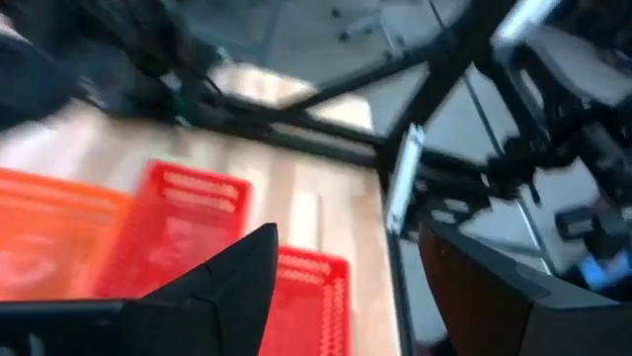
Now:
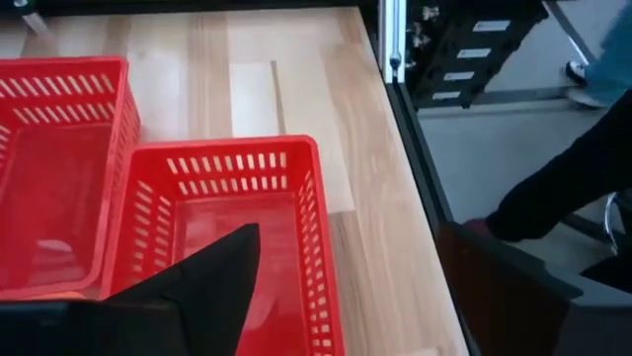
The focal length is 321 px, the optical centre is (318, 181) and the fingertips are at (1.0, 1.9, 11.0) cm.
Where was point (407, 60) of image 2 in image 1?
[402, 217]
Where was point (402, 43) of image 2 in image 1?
[403, 205]
